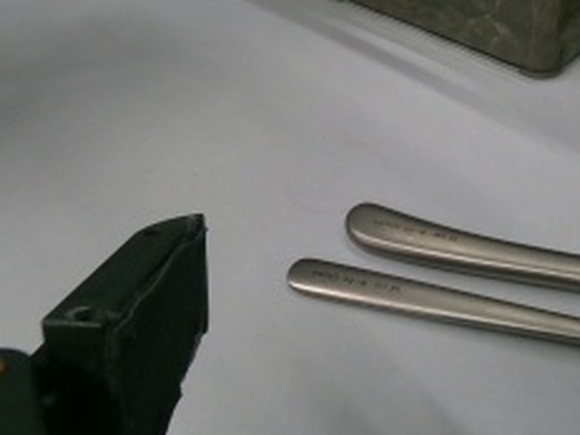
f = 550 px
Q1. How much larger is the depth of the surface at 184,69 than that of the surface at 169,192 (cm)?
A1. 6.5 cm

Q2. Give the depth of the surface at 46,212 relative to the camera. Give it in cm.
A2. 23.6 cm

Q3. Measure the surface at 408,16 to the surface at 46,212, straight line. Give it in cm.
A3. 18.9 cm

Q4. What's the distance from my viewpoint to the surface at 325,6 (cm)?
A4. 30.6 cm

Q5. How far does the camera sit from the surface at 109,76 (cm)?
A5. 30.4 cm

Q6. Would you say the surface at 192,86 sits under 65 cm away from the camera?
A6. Yes

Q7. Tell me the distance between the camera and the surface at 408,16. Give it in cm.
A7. 26.6 cm

